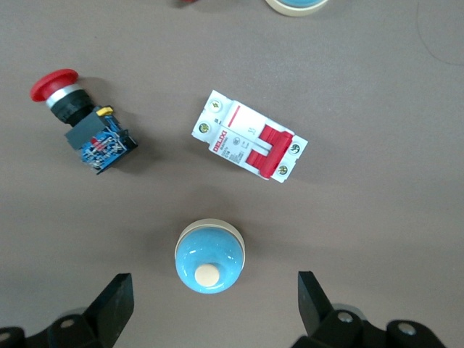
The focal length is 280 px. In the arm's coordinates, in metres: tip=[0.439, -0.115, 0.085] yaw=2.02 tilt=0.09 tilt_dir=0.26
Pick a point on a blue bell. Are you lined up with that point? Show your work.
Blue bell: at (210, 257)
Where the gripper would land: (221, 224)
Error right in the image ≈ -0.009 m
Error up in the image ≈ -0.020 m
Image right, in the arm's axes = (cos(yaw), sin(yaw)) = (cos(2.02), sin(2.02)) = (-0.434, 0.901)
Image up, in the arm's axes = (-sin(yaw), cos(yaw)) = (-0.901, -0.434)
Move = error right * image right + error up * image up = -0.009 * (-0.434, 0.901) + (-0.020) * (-0.901, -0.434) = (0.022, 0.001) m
Goal = tip + move = (0.439, -0.115) + (0.022, 0.001) = (0.461, -0.114) m
Length of the move = sqrt(0.022^2 + 0.001^2) = 0.022 m
Lined up (within 0.02 m)? 0.022 >= 0.02, so no
